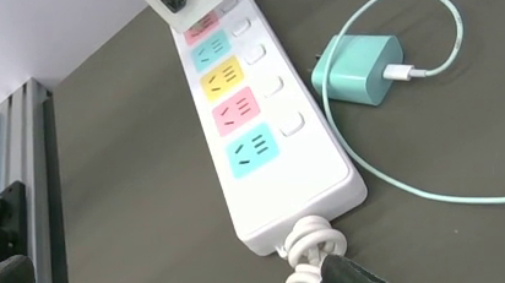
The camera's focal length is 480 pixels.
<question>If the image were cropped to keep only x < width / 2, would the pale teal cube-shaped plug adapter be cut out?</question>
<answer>Yes</answer>
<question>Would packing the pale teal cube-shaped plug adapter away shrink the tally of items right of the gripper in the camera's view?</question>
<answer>Yes</answer>
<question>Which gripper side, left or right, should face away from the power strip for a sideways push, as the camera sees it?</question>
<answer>Left</answer>
